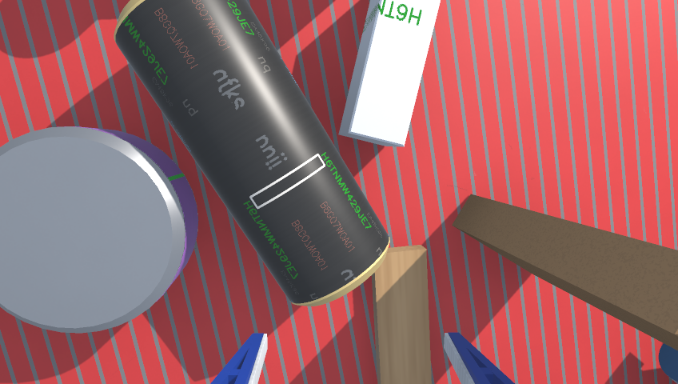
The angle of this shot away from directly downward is 10 degrees.
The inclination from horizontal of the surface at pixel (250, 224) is 48 degrees.
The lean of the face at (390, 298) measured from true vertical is 90 degrees.
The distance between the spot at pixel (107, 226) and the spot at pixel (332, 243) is 9.0cm.
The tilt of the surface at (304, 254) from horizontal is 16 degrees.
